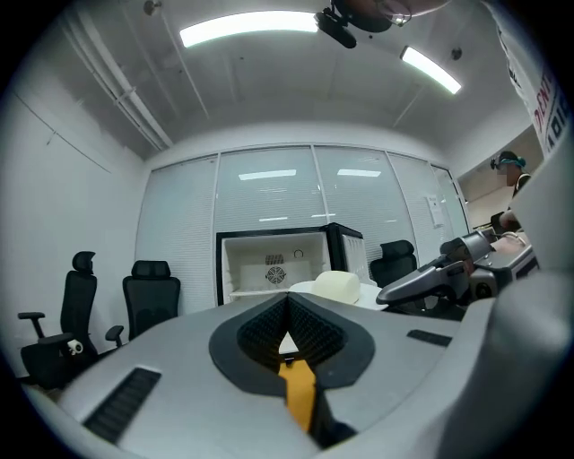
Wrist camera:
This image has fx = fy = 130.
Depth comparison of the spot at pixel (391, 162) and the spot at pixel (336, 243): the farther is the spot at pixel (391, 162).
Depth comparison of the spot at pixel (230, 177) and the spot at pixel (362, 149): the farther is the spot at pixel (362, 149).
The camera is separated from the spot at pixel (224, 151) by 135 centimetres.
Relative to the camera, the spot at pixel (407, 223) sits at a depth of 123 centimetres.
The spot at pixel (346, 162) lies at roughly 139 centimetres from the camera.
